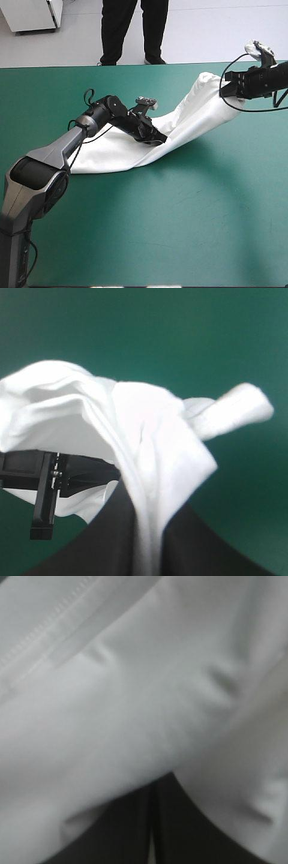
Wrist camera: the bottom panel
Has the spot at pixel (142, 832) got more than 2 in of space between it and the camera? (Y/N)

Y

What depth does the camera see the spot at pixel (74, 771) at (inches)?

~4 in

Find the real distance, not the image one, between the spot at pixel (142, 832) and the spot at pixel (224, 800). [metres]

~0.08 m

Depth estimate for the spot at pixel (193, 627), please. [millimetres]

~130 mm

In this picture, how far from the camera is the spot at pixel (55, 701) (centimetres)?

~11 cm

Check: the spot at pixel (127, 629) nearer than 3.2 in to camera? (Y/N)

N

